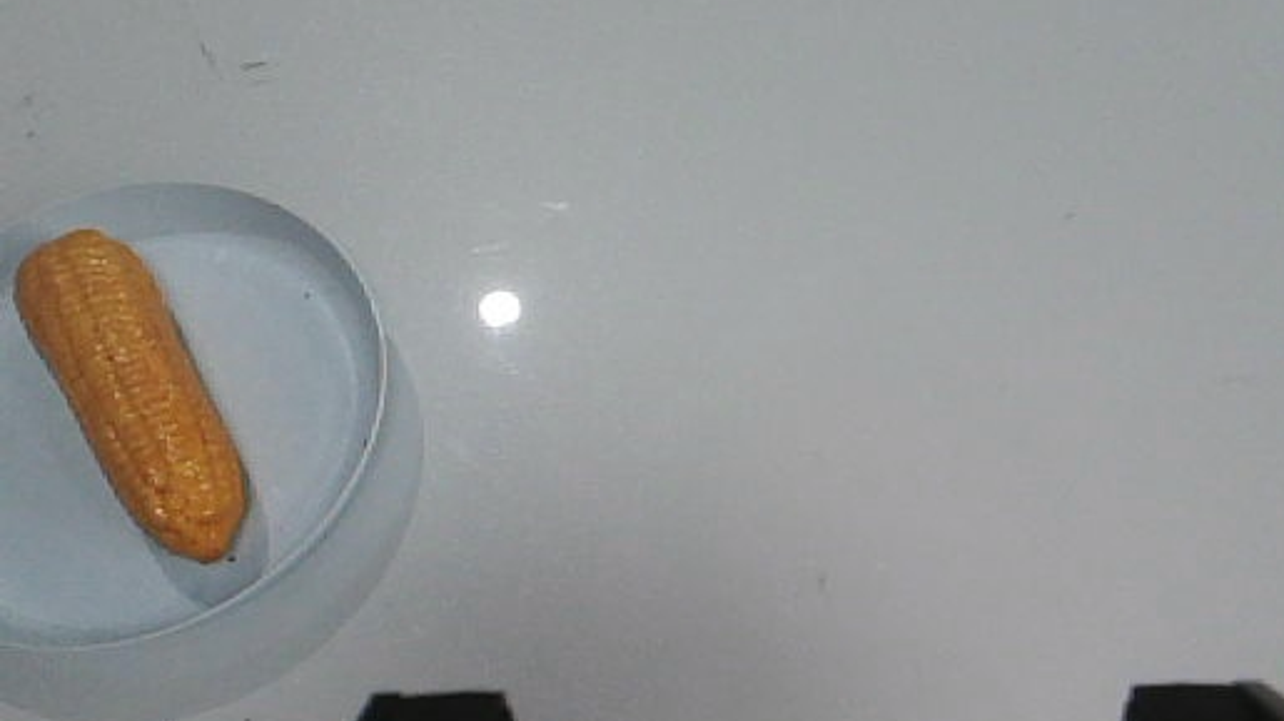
If this image were projected onto a see-through screen, is the corn on the left or right for viewers on the projector's side? Left
Sweeping your eyes across from the left edge, would the corn be seen after or before the midpoint? Before
